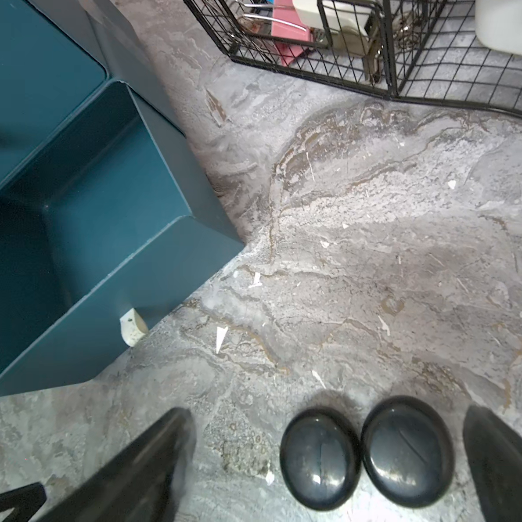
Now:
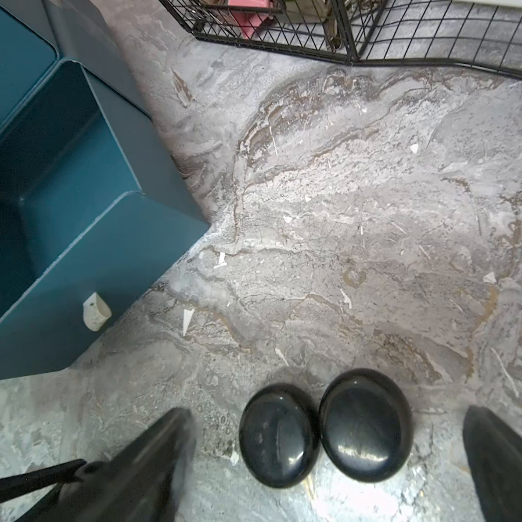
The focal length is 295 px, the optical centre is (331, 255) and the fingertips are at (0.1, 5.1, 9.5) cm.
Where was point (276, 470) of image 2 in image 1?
[320, 493]
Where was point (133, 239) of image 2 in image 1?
[177, 259]
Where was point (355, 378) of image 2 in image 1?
[395, 405]
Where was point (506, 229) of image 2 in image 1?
out of view
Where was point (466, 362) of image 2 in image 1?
[503, 393]
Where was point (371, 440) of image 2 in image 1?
[417, 467]
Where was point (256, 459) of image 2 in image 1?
[299, 481]
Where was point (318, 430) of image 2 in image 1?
[360, 455]
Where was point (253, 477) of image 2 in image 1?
[292, 499]
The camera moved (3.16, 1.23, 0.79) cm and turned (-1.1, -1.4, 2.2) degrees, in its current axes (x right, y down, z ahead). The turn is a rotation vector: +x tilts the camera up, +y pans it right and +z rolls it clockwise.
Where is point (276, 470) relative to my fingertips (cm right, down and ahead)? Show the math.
Same point in image 1: (320, 493)
Lens distortion: small
Corrected for the turn = (320, 493) rotated by (1.1, 1.4, -2.2) degrees = (336, 484)
Parallax in x = 336 − 276 = 60 px
Pixels from centre = 336 − 331 = 5 px
Depth = (focal length × move right − pixels from centre × move ahead) / parallax = (295 × 3.16 − 5 × 0.79) / 60 = (932.2 − 3.95) / 60 = 928.25 / 60 = 15.5 cm
Right of the camera ≈ -2.9 cm
Down from the camera ≈ 10.6 cm
From the fingertips = (right, down, depth) − fingertips = (-2.9, 10.6, 15.5) − (0.1, 5.1, 9.5) = (-3.0, 5.5, 6.0) cm
Between the fingers? no
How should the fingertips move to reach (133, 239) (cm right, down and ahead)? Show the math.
Same point in image 1: (177, 259)
Lens distortion: small
Corrected for the turn = (177, 259) rotated by (1.1, 1.4, -2.2) degrees = (186, 259)
Parallax in x = 186 − 133 = 53 px
Pixels from centre = 186 − 331 = -145 px
Depth = (focal length × move right − pixels from centre × move ahead) / parallax = (295 × 3.16 − (-145) × 0.79) / 53 = (932.2 − (-114.55)) / 53 = 1046.75 / 53 = 19.8 cm
Right of the camera = (x − centre x) × depth / focal length = (133 − 331) × 19.8 / 295 = -13.3 cm
Down from the camera = (y − centre y) × depth / focal length = (239 − 255) × 19.8 / 295 = -1.1 cm
From the fingertips = (right, down, depth) − fingertips = (-13.3, -1.1, 19.8) − (0.1, 5.1, 9.5) = (-13.4, -6.2, 10.3) cm
Between the fingers? no
